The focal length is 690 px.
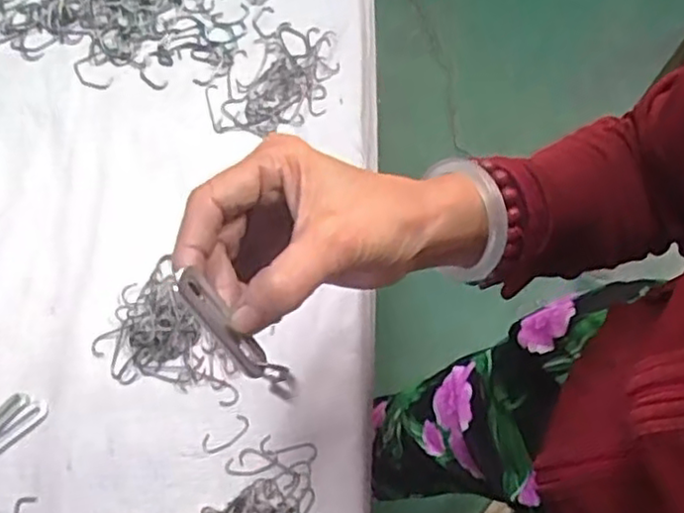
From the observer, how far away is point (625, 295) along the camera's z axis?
55.7 cm

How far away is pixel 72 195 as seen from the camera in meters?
0.53

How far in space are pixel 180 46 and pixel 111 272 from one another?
0.674ft

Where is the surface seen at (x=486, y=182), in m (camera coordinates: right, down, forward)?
(0.072, -0.037, 0.341)

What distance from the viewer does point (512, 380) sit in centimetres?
59.4

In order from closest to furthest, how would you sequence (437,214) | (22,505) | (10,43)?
(437,214) → (22,505) → (10,43)

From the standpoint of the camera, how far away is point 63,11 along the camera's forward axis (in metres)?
0.58

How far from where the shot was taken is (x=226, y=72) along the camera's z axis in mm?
566

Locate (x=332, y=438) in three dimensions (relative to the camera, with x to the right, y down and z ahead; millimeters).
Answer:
(-6, 121, 457)

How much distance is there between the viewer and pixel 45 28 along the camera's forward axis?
1.913 ft

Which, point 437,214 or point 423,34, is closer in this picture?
point 437,214

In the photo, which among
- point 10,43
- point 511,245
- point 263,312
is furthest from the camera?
point 10,43

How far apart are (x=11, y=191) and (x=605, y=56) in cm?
174.6

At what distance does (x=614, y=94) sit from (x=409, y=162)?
0.61m

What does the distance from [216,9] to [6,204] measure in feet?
0.77

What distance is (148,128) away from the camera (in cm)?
55.2

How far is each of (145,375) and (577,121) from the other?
1.67 meters

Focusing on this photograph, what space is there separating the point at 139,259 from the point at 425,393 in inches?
14.47

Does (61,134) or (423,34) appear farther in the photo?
(423,34)

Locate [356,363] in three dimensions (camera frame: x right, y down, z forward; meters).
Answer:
(0.010, 0.074, 0.475)

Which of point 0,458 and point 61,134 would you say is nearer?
point 0,458

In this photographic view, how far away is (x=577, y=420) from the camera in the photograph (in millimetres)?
444

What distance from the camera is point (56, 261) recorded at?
0.51 metres
